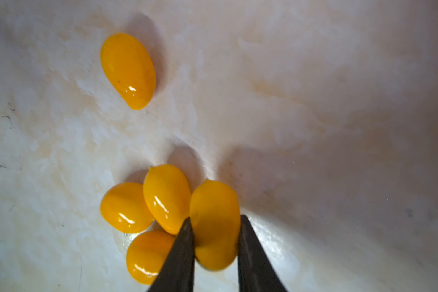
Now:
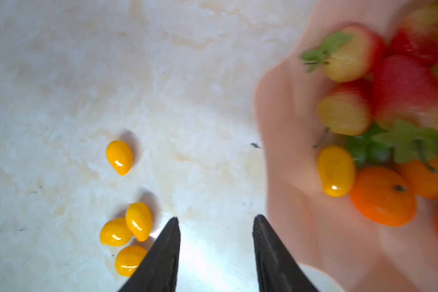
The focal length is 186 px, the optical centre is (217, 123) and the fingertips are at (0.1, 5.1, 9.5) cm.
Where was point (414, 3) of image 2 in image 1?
out of view
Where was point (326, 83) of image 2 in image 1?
out of view
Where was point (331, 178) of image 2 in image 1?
out of view
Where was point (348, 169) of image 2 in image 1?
out of view
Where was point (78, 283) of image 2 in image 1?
[79, 253]
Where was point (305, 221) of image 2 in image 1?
out of view
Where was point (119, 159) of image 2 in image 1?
[131, 79]
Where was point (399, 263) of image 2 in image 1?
out of view
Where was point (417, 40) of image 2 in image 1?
out of view
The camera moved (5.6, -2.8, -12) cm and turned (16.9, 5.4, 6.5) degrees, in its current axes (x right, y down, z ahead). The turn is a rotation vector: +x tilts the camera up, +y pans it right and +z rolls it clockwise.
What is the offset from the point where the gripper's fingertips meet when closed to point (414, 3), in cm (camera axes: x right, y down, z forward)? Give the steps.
Match in image 1: out of view, so can't triangulate
Depth by eye: about 14.5 cm
Right of the camera: about 15.4 cm
Down from the camera: about -8.7 cm
Offset = (right, down, depth) - fingertips = (15.4, -8.7, 14.5) - (0.1, 5.1, 9.5) = (15.3, -13.8, 5.0) cm
Between the fingers? no
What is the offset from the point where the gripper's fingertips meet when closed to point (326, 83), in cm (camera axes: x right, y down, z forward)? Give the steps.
Match in image 1: out of view, so can't triangulate
Depth by eye: about 17.2 cm
Right of the camera: about 10.1 cm
Down from the camera: about -3.4 cm
Offset = (right, down, depth) - fingertips = (10.1, -3.4, 17.2) - (0.1, 5.1, 9.5) = (10.0, -8.5, 7.7) cm
Between the fingers? no
